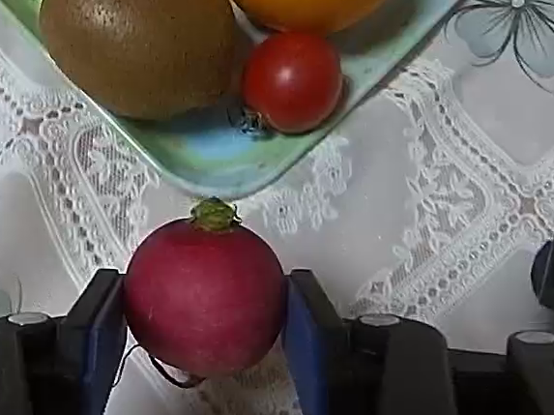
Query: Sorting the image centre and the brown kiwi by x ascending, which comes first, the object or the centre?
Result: the object
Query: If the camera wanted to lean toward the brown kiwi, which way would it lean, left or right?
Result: left
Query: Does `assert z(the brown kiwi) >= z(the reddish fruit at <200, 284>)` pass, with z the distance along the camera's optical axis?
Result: yes
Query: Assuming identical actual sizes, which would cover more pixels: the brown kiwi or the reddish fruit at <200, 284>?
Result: the reddish fruit
